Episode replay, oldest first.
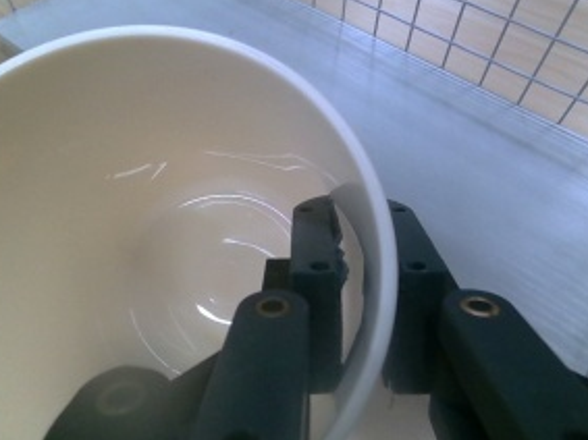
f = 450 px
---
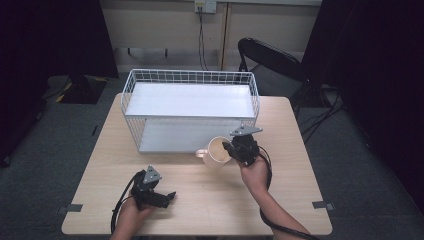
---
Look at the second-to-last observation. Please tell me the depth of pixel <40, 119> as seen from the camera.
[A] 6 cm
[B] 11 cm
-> B
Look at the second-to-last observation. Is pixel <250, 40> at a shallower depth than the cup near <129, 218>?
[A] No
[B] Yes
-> A
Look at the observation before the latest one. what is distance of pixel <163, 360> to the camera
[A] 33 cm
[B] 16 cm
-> B
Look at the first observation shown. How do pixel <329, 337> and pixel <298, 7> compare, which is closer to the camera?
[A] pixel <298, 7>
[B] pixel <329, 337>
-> B
